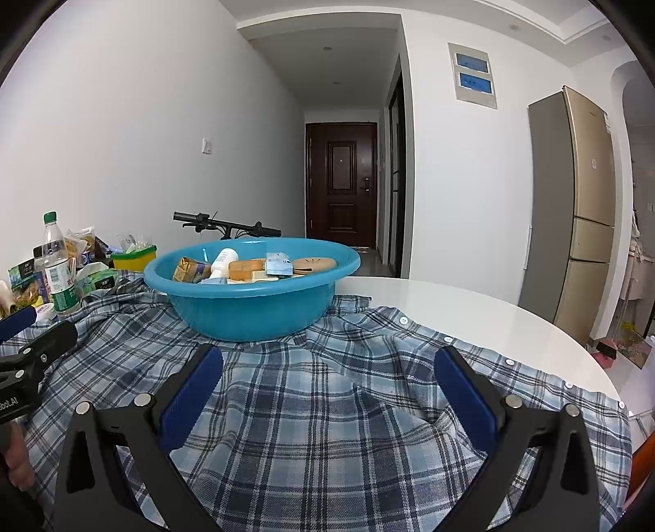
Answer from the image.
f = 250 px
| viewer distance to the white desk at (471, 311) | 0.406 metres. |
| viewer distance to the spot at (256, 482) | 0.130 metres. |
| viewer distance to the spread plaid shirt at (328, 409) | 0.207 metres. |
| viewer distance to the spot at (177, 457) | 0.137 metres. |
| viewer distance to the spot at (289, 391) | 0.223 metres. |
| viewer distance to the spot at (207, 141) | 1.277 metres. |
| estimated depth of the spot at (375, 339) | 0.292 metres. |
